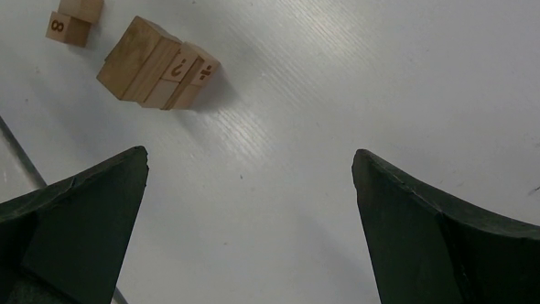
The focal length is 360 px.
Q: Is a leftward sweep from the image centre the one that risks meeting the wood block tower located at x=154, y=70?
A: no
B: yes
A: B: yes
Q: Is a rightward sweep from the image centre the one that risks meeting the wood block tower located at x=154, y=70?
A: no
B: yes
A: A: no
